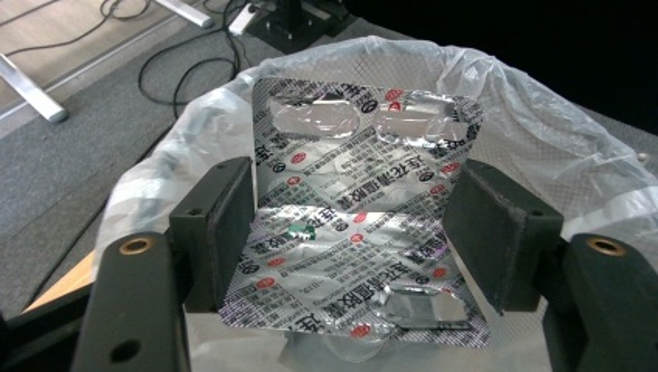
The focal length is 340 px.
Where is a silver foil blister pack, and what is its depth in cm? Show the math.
Position in the image: (362, 148)
Edges: (353, 336), (378, 88)
Size in pixels = sqrt((378 - 353)**2 + (336 - 88)**2) = 249 px
Actual size ~ 7.2 cm
Depth = focal length * actual size / size in pixels = 340 * 7.2 / 249 = 9.8 cm
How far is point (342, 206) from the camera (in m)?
0.11
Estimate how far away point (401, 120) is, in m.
0.10
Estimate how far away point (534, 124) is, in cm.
18.8
